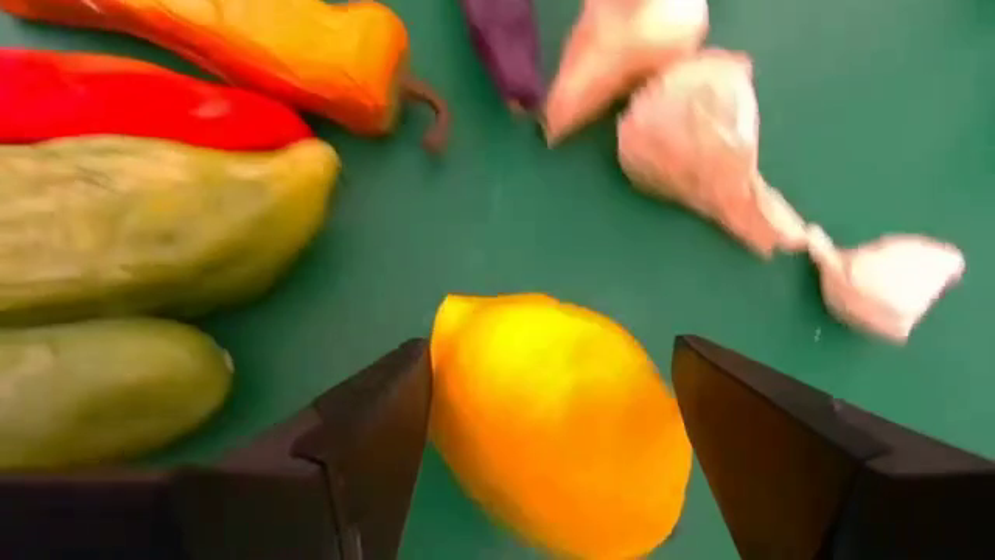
to point at the lemon located at [562, 420] how must the gripper move in left right and up down
Right: 0.003 m; down: 0.009 m.
